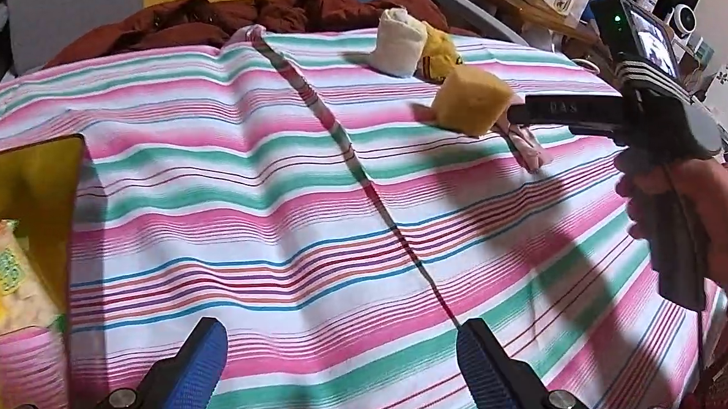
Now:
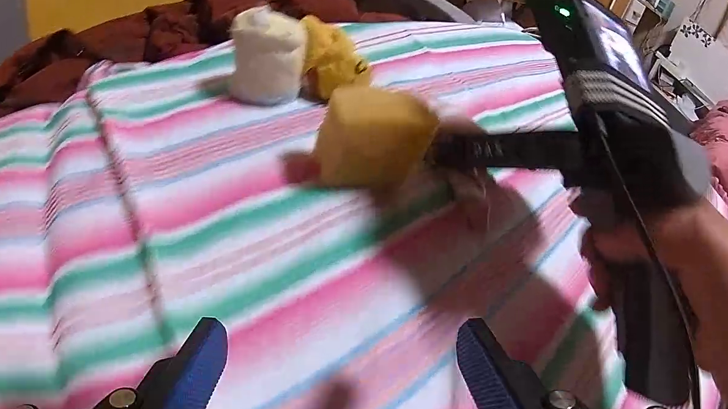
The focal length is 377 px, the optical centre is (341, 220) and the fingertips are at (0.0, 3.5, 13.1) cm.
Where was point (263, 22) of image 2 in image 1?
[403, 19]
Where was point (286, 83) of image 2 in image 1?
[411, 63]
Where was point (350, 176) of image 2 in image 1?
[455, 123]
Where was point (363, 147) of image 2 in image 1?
[472, 100]
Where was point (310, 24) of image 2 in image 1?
[427, 26]
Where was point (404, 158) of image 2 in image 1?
[493, 114]
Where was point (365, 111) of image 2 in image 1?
[477, 78]
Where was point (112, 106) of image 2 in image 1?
[285, 53]
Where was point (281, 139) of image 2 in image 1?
[407, 96]
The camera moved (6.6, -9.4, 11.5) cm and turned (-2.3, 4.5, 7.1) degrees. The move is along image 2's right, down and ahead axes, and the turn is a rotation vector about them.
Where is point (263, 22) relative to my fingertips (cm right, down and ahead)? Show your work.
Same point in image 1: (403, 19)
Lens distortion: too large to triangulate
Estimated depth ≈ 23.7 cm
Right of the camera ≈ -5.5 cm
Down from the camera ≈ -14.0 cm
Offset = (right, down, depth) − fingertips = (-5.5, -14.0, 23.7) − (0.0, 3.5, 13.1) = (-5.5, -17.5, 10.6) cm
If I closed now, would that point be between the fingertips? no
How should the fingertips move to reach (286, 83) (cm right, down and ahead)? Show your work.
Same point in image 1: (411, 63)
Lens distortion: too large to triangulate
Estimated depth ≈ 27.2 cm
Right of the camera ≈ -4.2 cm
Down from the camera ≈ -10.4 cm
Offset = (right, down, depth) − fingertips = (-4.2, -10.4, 27.2) − (0.0, 3.5, 13.1) = (-4.2, -13.9, 14.1) cm
If I closed now, would that point be between the fingertips? no
